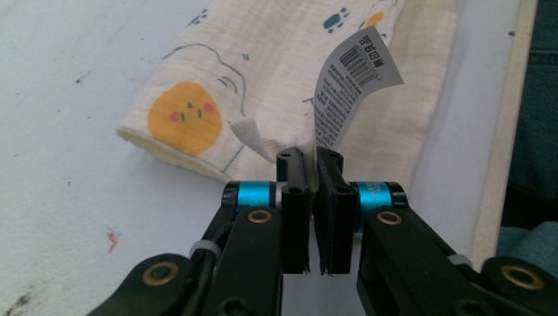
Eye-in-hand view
**Tell me the distance from the camera to the small white tag at x=254, y=137.**
4.8 inches.

**Tell me the distance from the camera to the printed barcode tag at x=353, y=82.**
4.3 inches.

**Tell me the distance from the camera to point x=441, y=248.**
2.4 inches.

**Tell me the distance from the camera to point x=169, y=83.**
5.8 inches.

